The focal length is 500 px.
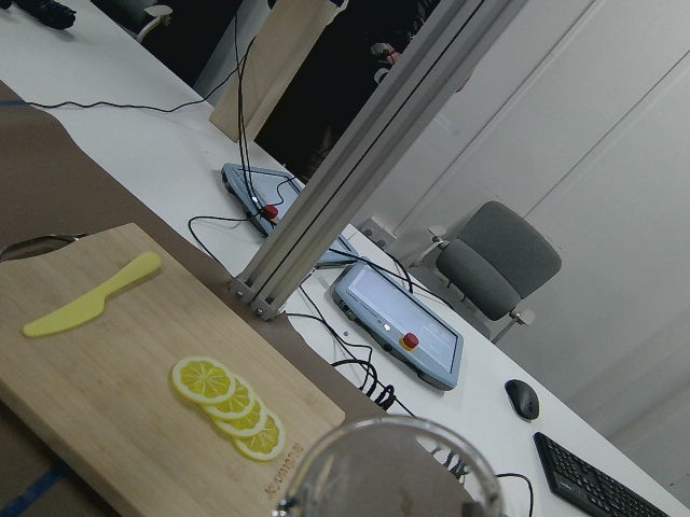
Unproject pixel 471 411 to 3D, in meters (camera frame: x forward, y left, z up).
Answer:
(0.968, -0.243, -0.302)

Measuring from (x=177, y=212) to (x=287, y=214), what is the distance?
38.1 centimetres

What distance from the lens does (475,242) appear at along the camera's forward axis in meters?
2.307

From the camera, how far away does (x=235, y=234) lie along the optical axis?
0.925m

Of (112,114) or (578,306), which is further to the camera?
(578,306)

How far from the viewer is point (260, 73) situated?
3.876 feet

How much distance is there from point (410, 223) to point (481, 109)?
63.6cm

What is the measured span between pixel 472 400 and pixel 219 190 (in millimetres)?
665

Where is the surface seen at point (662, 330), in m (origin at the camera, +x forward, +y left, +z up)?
(2.311, -1.469, -0.341)

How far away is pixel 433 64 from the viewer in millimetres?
469

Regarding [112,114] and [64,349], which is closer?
[64,349]

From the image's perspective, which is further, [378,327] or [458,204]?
[458,204]

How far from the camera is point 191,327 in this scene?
0.507 meters

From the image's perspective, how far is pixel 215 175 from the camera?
105.1 centimetres

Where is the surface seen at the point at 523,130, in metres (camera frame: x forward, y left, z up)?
(2.240, -0.795, 0.567)

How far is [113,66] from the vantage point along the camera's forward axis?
3.747ft

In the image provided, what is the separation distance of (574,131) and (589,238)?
1.620 ft

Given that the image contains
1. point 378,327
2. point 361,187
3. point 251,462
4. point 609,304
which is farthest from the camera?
point 609,304

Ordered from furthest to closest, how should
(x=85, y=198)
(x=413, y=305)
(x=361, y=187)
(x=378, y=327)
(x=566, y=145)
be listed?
(x=566, y=145) → (x=413, y=305) → (x=378, y=327) → (x=85, y=198) → (x=361, y=187)

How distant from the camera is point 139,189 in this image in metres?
0.847

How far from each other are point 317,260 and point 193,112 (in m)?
0.817

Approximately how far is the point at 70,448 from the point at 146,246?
25.3cm

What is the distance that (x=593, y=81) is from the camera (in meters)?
2.100
